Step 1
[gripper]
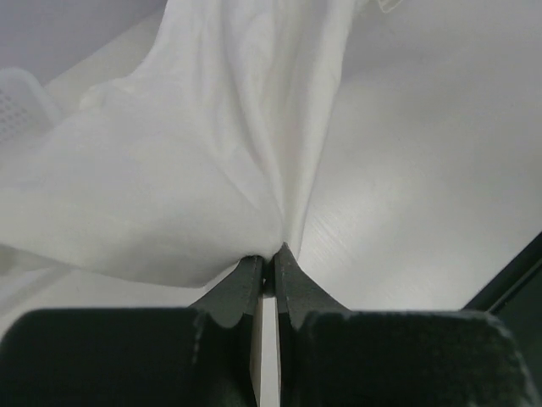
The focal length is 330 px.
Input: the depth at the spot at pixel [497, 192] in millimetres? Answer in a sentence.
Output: The photo places the spot at pixel [497, 192] at a depth of 516 millimetres.
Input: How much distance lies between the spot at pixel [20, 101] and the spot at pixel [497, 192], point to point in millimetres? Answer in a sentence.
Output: From the spot at pixel [20, 101] to the spot at pixel [497, 192] it is 704 millimetres.
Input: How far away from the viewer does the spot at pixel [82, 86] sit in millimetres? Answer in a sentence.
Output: The spot at pixel [82, 86] appears at a camera distance of 539 millimetres.
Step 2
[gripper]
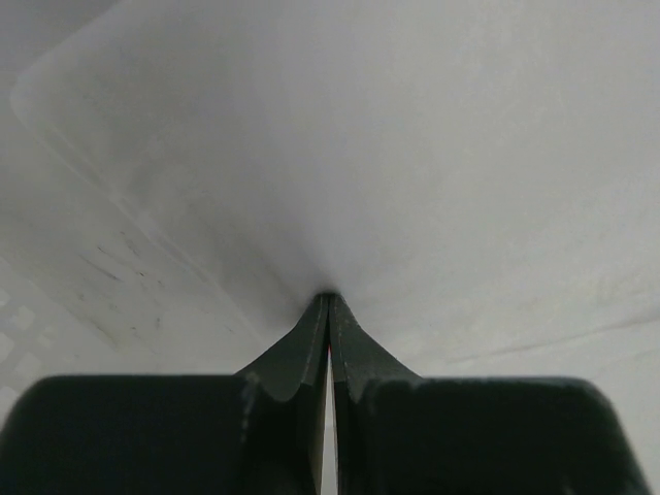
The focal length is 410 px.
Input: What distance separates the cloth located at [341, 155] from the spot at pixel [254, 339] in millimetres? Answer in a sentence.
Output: Between the cloth located at [341, 155] and the spot at pixel [254, 339], the distance is 90 millimetres.
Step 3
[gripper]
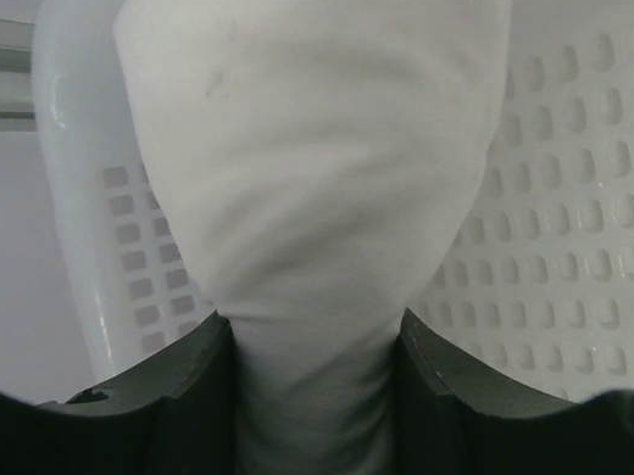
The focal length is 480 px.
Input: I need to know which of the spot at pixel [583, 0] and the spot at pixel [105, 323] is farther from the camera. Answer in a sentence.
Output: Of the spot at pixel [583, 0] and the spot at pixel [105, 323], the one with the larger depth is the spot at pixel [105, 323].
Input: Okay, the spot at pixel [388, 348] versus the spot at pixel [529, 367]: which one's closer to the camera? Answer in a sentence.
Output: Comparing the spot at pixel [388, 348] and the spot at pixel [529, 367], the smaller distance from the camera belongs to the spot at pixel [388, 348].
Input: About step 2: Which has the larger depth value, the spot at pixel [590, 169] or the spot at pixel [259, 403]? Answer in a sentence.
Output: Of the spot at pixel [590, 169] and the spot at pixel [259, 403], the one sitting further away is the spot at pixel [590, 169].
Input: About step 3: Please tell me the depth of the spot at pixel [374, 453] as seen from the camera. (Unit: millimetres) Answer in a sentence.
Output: Relative to the camera, the spot at pixel [374, 453] sits at a depth of 114 millimetres.
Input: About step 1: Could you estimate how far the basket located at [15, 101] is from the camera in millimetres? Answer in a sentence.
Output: The distance from the camera to the basket located at [15, 101] is 453 millimetres.
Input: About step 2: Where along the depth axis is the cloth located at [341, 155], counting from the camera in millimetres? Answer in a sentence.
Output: The cloth located at [341, 155] appears at a camera distance of 111 millimetres.
